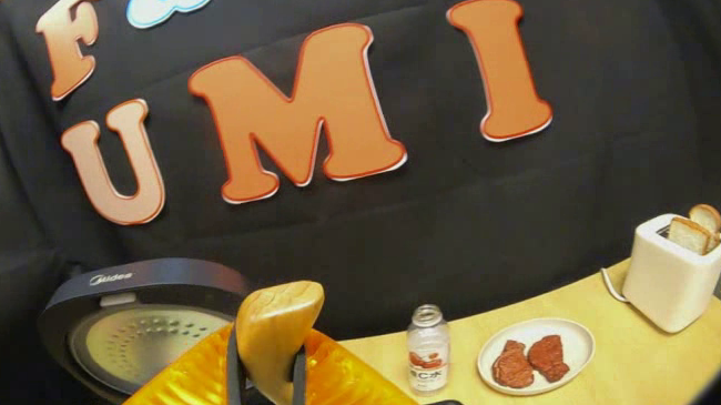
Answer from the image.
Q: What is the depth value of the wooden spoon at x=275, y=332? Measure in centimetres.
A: Roughly 11.0 centimetres
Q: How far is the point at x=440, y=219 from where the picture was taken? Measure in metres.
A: Roughly 0.687 metres
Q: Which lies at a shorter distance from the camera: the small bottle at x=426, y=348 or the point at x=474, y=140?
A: The small bottle at x=426, y=348
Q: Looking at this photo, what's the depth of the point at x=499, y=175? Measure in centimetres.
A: Roughly 66.4 centimetres
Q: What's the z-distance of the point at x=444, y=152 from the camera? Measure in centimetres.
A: Roughly 65.2 centimetres
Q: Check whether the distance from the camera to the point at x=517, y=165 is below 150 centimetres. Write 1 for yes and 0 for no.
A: 1
